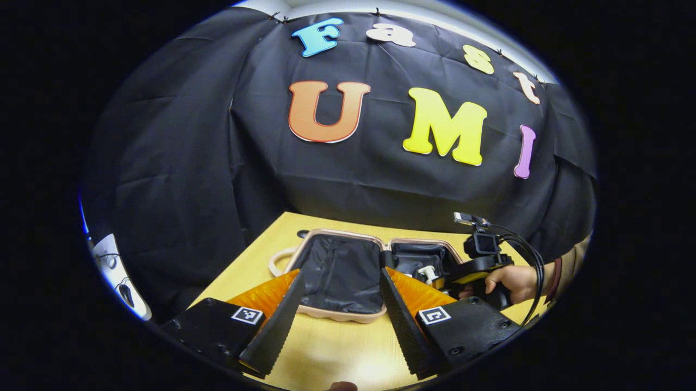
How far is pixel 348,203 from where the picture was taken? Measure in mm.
629
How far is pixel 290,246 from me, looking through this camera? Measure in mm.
463
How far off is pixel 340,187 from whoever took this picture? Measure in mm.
610
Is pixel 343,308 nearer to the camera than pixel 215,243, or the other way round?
pixel 343,308
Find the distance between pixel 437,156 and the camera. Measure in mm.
546
